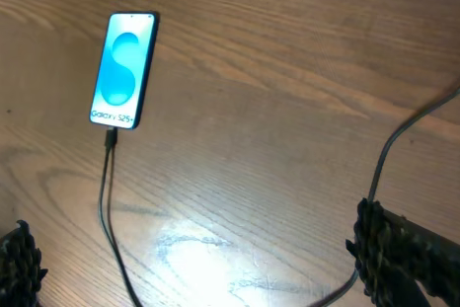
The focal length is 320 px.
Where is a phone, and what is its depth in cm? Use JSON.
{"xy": [131, 30], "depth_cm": 43.2}
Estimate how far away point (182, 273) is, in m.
0.377
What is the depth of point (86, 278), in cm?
42.4
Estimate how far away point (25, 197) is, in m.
0.477
